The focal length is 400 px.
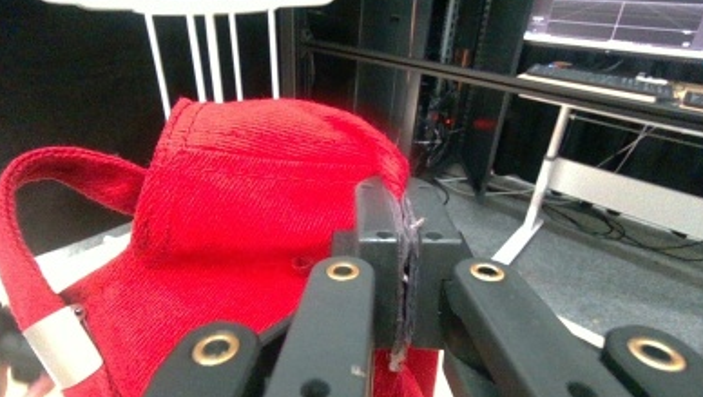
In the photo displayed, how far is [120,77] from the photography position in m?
1.196

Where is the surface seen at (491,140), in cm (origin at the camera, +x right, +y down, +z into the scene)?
(62.2, -25.7, 173.7)

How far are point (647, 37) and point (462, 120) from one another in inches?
38.70

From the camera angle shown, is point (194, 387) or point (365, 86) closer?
point (194, 387)

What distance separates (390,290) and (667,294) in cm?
192.4

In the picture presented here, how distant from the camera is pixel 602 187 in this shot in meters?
1.578

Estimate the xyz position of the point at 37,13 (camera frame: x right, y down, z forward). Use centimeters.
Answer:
(-76.5, -45.0, 94.6)

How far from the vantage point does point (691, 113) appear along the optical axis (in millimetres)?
899

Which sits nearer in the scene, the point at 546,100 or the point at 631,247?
the point at 546,100

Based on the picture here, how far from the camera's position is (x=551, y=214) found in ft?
6.578

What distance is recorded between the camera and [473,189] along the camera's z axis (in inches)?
80.79

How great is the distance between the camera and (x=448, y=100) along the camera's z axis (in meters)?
2.161

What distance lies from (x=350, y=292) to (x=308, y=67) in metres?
1.739

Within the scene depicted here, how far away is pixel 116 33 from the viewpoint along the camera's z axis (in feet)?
3.731

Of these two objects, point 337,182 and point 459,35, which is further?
point 459,35

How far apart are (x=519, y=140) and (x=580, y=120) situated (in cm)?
43.0

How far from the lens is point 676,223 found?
1.465 m

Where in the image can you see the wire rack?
[187,2]
